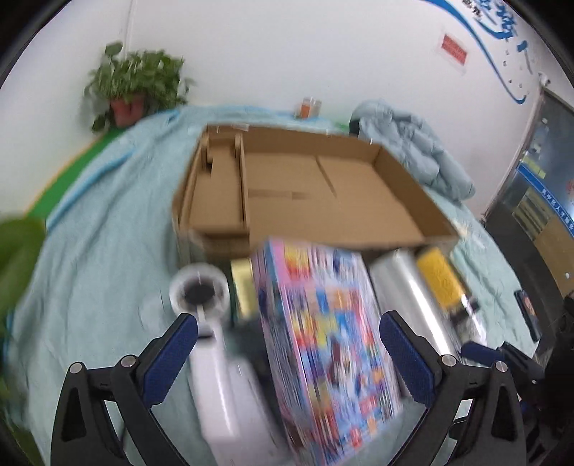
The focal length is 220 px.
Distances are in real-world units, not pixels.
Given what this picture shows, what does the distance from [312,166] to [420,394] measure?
50.6 centimetres

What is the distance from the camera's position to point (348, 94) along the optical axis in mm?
846

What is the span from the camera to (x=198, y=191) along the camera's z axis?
30.0cm

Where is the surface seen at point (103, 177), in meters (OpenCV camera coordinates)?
(-0.391, -0.151, 0.330)

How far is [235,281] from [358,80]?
1.083m

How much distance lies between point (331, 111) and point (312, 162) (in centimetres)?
62.4

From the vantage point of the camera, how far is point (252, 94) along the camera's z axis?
0.794 m

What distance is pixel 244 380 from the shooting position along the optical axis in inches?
7.31

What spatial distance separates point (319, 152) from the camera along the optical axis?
525 mm

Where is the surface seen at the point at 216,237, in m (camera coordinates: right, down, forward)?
(-0.082, -0.013, 0.246)

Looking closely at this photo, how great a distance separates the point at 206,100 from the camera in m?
0.769

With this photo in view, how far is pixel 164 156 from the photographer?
44.5 cm

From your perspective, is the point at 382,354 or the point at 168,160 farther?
the point at 168,160

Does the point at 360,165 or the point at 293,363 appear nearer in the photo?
the point at 293,363

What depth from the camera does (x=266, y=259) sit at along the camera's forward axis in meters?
0.187

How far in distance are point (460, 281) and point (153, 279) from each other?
410 millimetres

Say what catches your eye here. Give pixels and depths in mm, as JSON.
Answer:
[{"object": "white hand fan", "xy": [208, 323], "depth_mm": 195}, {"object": "colourful book", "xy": [323, 341], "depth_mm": 165}, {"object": "yellow-labelled jar", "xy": [445, 283], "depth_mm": 235}, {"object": "light blue quilted cover", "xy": [108, 233], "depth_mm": 275}, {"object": "yellow box", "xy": [244, 290], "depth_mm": 213}, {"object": "bundled blue jacket", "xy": [413, 151], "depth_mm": 569}]

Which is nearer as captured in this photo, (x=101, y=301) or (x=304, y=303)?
(x=304, y=303)
